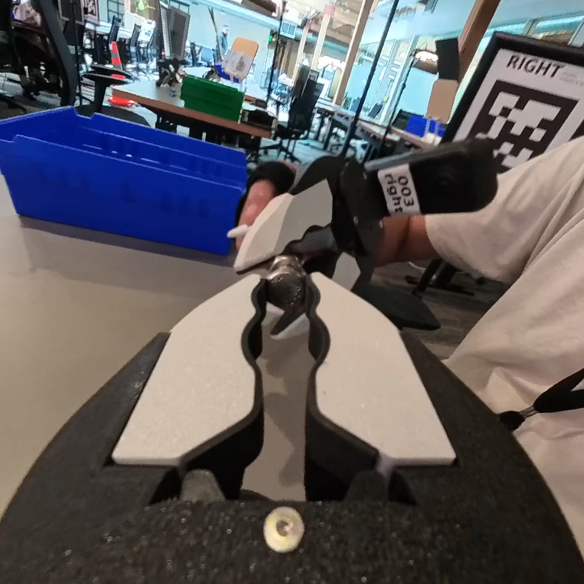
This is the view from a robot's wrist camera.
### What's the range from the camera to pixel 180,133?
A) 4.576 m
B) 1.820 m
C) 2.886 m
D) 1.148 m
C

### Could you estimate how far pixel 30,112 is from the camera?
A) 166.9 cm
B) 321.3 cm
B

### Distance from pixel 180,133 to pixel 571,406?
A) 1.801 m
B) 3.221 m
B

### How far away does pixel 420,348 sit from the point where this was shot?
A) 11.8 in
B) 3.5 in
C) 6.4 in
B

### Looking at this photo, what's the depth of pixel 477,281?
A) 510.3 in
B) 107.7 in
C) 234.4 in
B

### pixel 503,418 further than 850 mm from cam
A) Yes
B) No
B

